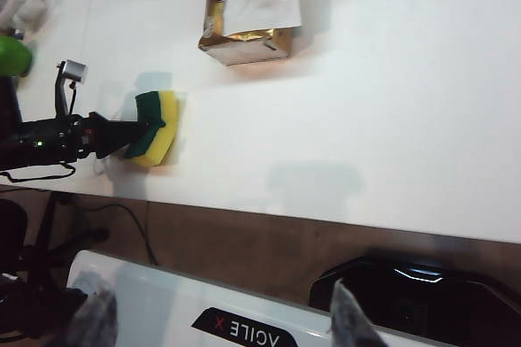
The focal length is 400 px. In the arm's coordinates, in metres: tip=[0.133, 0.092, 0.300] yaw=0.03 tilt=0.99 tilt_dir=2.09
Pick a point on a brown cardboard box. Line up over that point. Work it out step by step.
Brown cardboard box: at (264, 44)
Where the gripper would land: (466, 268)
Gap right in the image ~ -0.161 m
Gap up in the image ~ 0.220 m
Image right, in the arm's axes = (cos(yaw), sin(yaw)) = (cos(0.03), sin(0.03)) = (1.000, 0.030)
Image up, in the arm's axes = (-sin(yaw), cos(yaw)) = (-0.030, 1.000)
Move = gap right * image right + gap up * image up = -0.161 * (1.000, 0.030) + 0.220 * (-0.030, 1.000) = (-0.168, 0.215) m
Goal = tip + move = (0.133, 0.092) + (-0.168, 0.215) = (-0.035, 0.307) m
Distance to move = sqrt((-0.168)**2 + 0.215**2) = 0.273 m
Already lined up (within 0.02 m)? 0.273 >= 0.02, so no
